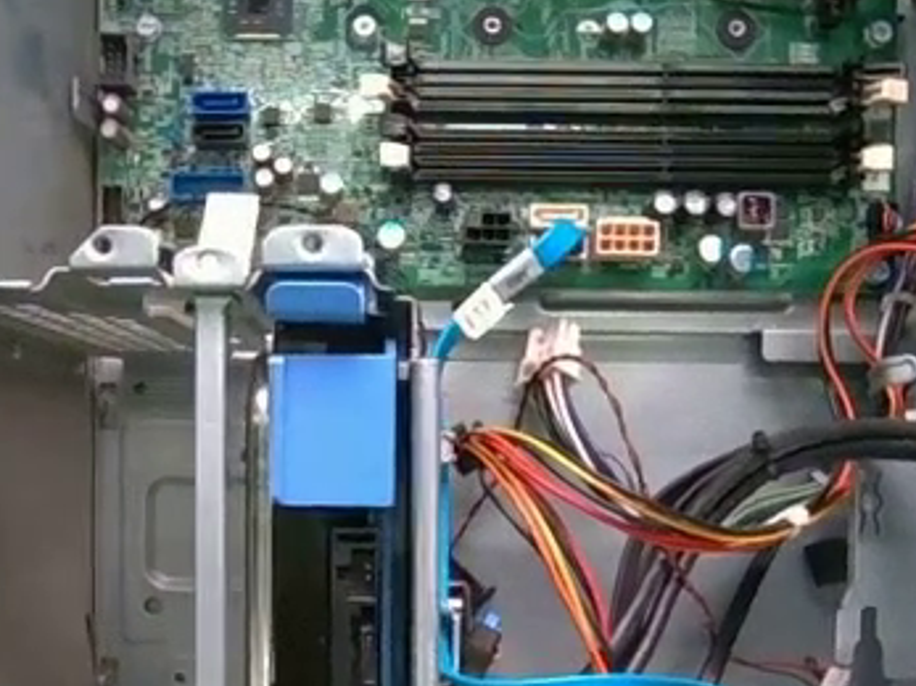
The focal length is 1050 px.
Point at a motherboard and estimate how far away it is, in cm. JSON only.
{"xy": [439, 30], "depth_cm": 32.0}
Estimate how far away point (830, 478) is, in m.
0.292
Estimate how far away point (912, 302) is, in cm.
30.4
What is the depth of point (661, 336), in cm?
33.2
